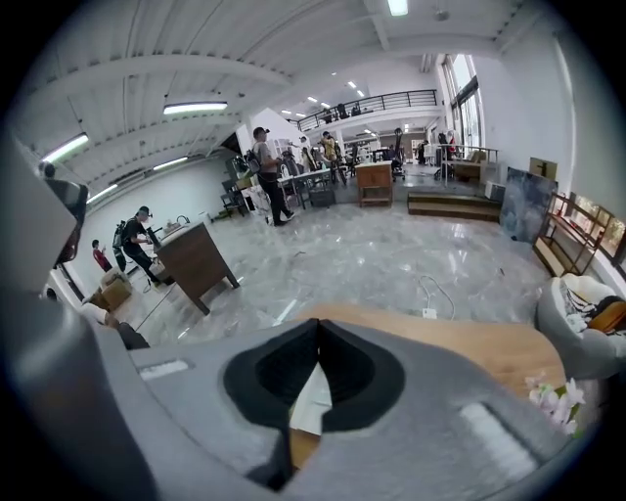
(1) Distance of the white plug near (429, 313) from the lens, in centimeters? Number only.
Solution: 79.1
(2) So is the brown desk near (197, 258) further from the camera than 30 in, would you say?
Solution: Yes
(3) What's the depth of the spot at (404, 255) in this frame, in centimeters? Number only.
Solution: 134.7
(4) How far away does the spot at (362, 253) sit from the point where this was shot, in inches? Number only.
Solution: 60.5
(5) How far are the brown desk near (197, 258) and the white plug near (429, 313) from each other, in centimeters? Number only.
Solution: 187.1
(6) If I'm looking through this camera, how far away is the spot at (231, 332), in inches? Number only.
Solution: 39.8
